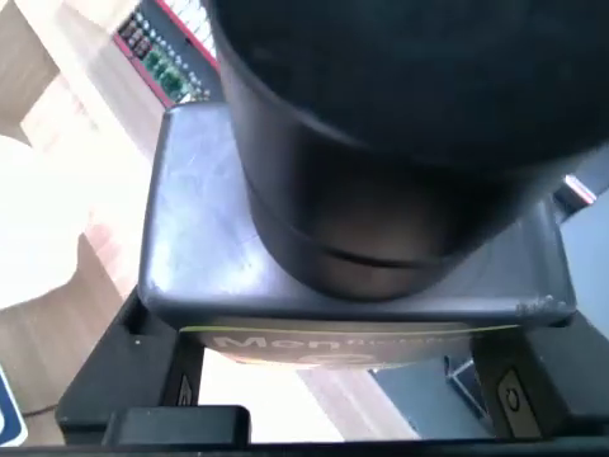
<question>What is the distance between the camera and the surface at (563, 364)?</question>
<answer>Roughly 7.4 cm from the viewpoint.</answer>
<question>What's the camera depth reading for the surface at (212, 273)?</question>
<answer>7.0 cm, roughly.</answer>
<question>distance camera the surface at (520, 389)</question>
<answer>About 8.1 cm from the camera.</answer>
<question>I want to know how far the surface at (193, 312) is from the camera.</question>
<answer>6.9 cm, roughly.</answer>
